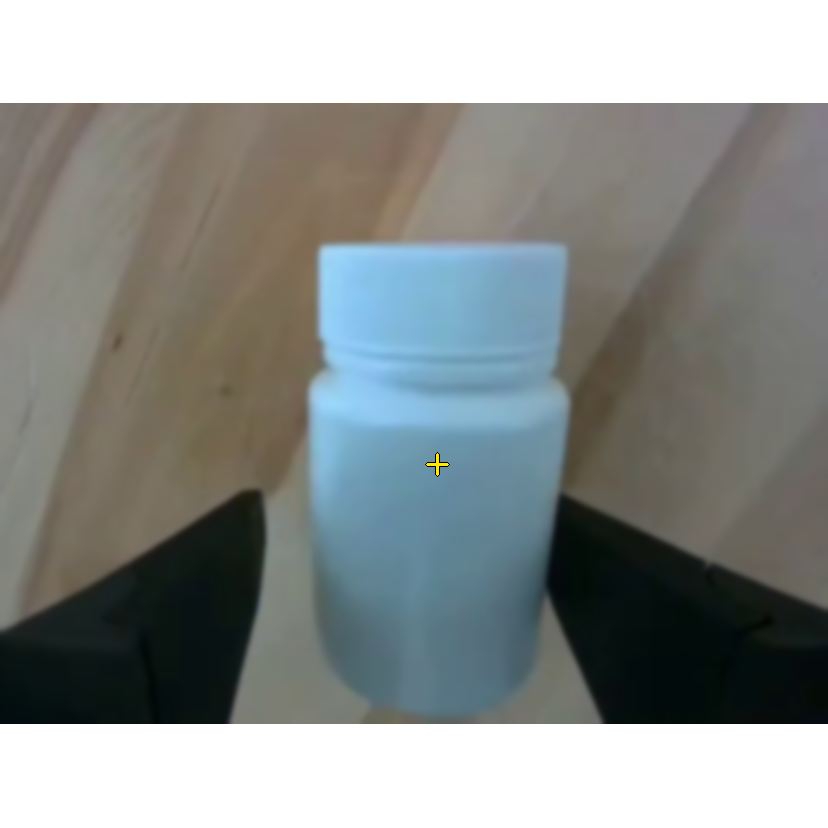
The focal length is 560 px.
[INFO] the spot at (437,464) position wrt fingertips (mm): 2 right / 22 up / 23 back
